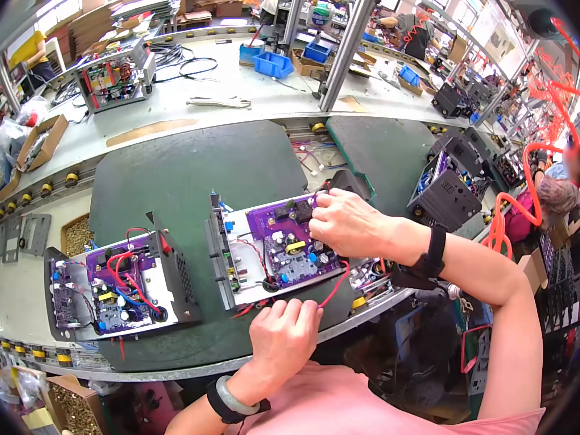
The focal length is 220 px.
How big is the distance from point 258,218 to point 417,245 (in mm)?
234

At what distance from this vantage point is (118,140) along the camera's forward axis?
1.665ft

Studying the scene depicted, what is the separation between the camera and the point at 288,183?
551 mm

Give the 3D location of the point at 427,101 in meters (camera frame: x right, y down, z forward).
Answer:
(0.917, -0.751, 1.103)

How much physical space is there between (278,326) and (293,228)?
15.7 centimetres

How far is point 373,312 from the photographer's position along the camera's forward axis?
1.481ft

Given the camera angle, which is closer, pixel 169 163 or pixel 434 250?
pixel 434 250

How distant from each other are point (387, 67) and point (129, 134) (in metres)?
1.421

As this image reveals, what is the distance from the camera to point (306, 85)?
2.593 ft

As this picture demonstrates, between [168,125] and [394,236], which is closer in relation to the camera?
[394,236]

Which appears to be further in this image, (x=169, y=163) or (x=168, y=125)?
(x=168, y=125)

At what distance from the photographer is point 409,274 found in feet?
0.871

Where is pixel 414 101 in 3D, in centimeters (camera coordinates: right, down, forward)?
(74.4, -67.6, 102.9)

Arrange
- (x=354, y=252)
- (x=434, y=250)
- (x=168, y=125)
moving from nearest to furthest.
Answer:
(x=434, y=250) → (x=354, y=252) → (x=168, y=125)

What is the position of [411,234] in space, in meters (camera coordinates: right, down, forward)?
(0.149, 0.022, 0.241)

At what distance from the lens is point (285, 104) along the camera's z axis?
70.5 cm

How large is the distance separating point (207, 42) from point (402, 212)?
4.872ft

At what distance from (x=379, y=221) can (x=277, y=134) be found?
0.456 meters

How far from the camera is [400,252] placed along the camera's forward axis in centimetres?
24.5

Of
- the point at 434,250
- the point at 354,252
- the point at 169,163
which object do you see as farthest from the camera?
the point at 169,163

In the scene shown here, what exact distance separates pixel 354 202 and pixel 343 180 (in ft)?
0.292

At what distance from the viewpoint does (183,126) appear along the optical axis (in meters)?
0.578

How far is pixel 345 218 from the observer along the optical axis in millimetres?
270
